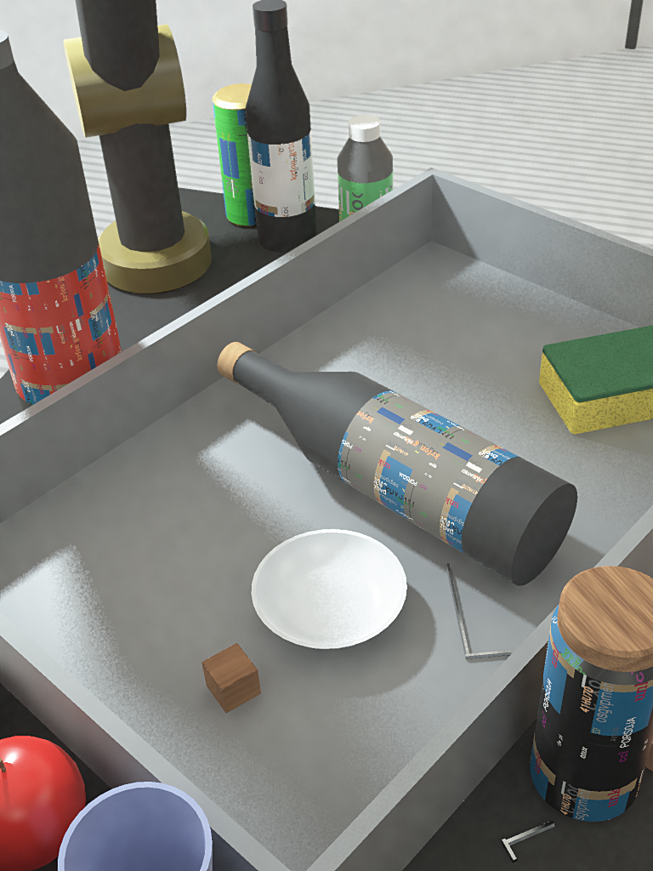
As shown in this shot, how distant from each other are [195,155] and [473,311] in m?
2.23

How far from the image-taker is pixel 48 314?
2.523 ft

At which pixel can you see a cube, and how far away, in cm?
(231,677), 64.4 cm

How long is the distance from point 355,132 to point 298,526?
0.41 meters

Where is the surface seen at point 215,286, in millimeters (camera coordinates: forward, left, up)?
(1019, 106, 142)

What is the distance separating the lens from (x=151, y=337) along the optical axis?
2.729ft

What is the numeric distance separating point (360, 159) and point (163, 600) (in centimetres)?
48.2

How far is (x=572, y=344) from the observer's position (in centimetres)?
85.6

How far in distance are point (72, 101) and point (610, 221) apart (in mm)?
1543

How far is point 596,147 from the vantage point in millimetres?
2952

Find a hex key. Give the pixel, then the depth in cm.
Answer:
(462, 625), 69.4 cm

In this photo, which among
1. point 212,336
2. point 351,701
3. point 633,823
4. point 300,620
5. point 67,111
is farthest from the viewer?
point 67,111

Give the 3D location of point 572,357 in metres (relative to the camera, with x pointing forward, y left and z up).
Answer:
(0.843, -0.195, 0.061)

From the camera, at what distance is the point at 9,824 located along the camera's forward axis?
1.796 feet

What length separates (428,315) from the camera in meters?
0.96

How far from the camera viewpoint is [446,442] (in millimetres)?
719

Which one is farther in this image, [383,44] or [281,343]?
[383,44]

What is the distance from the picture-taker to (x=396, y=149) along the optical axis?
2997mm

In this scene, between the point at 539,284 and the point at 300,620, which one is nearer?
the point at 300,620
